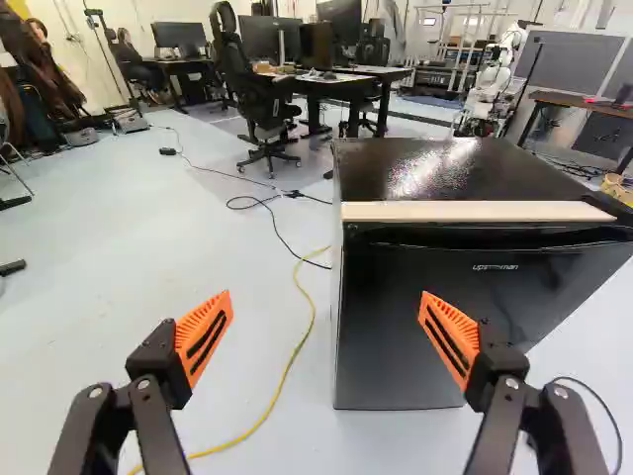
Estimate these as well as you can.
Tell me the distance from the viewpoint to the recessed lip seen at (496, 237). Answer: Approximately 0.34 m.
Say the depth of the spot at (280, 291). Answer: The spot at (280, 291) sits about 1.25 m away.
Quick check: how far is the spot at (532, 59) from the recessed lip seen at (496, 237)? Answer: ~3.21 m
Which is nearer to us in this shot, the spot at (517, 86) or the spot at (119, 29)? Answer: The nearer one is the spot at (517, 86).
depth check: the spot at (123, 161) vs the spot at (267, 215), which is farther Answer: The spot at (123, 161) is the farther one.
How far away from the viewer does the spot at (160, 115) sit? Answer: Its depth is about 4.30 m.
